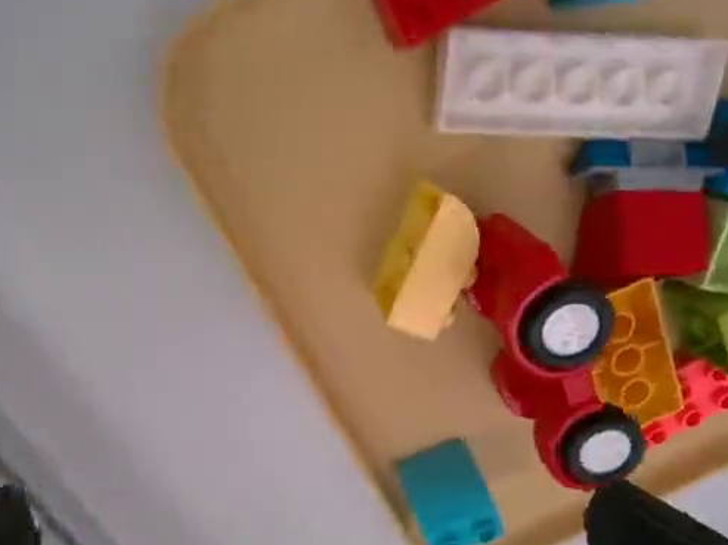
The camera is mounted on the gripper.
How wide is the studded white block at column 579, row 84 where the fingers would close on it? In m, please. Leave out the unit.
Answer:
0.033
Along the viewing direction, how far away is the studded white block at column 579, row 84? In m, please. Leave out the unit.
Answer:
0.198
